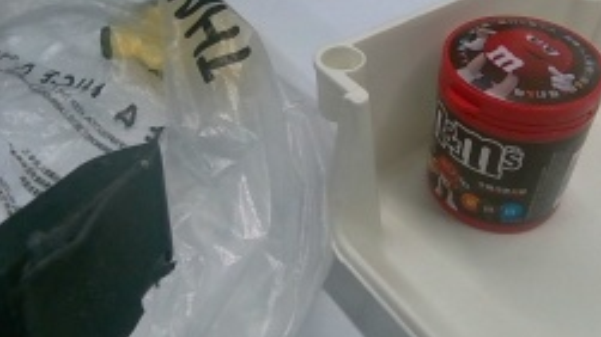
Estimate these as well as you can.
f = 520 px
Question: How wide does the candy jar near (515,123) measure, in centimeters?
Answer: 5.7 centimeters

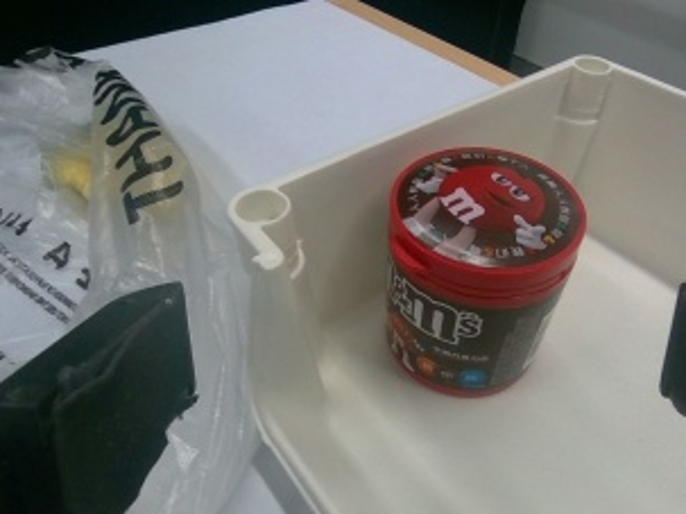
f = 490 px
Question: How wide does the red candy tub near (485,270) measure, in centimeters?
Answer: 5.6 centimeters

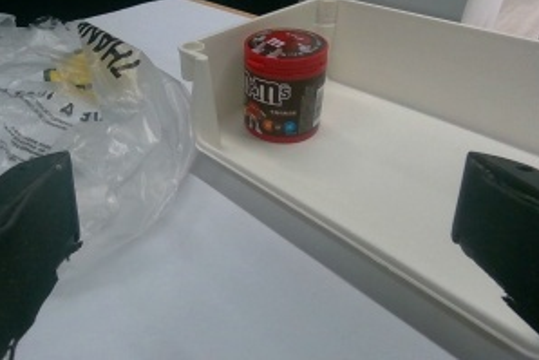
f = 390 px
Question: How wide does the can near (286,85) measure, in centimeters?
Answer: 5.9 centimeters

